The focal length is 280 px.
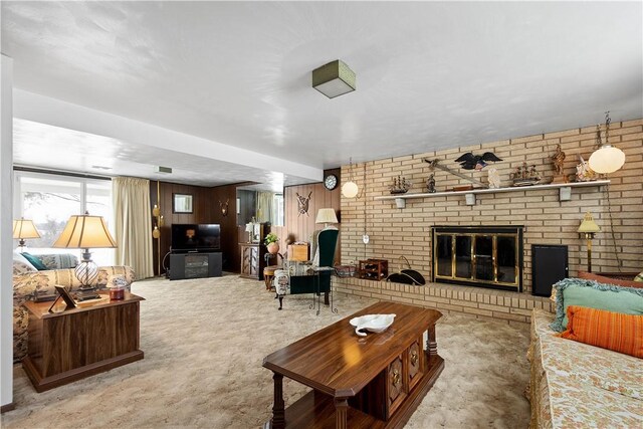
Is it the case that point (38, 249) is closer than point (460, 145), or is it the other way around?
point (460, 145)

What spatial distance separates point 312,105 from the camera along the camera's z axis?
2578mm

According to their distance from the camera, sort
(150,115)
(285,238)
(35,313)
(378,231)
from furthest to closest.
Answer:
(285,238)
(378,231)
(150,115)
(35,313)

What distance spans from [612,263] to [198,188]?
7802 mm

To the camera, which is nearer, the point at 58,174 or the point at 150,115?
the point at 150,115

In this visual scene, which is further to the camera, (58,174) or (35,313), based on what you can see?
(58,174)

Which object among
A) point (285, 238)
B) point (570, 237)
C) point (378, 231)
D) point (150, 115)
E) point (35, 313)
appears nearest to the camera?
point (35, 313)

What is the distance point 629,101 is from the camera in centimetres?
254

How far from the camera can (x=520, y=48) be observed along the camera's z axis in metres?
1.76

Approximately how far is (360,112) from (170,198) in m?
5.71

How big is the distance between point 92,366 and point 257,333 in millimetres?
1389

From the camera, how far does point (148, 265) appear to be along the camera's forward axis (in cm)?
620

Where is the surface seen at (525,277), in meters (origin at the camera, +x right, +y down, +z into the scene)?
(2.60, 0.80, 3.57)

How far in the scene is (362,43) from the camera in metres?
1.69

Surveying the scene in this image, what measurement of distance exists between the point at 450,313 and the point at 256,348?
99.1 inches

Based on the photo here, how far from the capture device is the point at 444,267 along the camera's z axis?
13.7 ft

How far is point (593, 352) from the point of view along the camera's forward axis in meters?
1.62

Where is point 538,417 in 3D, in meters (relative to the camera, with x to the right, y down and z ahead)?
(1.02, 0.96, 1.33)

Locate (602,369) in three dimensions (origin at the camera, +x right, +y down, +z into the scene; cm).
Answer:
(145, 80, 145)

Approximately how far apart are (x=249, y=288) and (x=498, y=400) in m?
4.17

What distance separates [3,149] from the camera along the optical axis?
1.80m

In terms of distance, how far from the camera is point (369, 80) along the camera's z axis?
2.14 metres

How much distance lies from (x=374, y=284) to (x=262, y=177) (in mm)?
2728
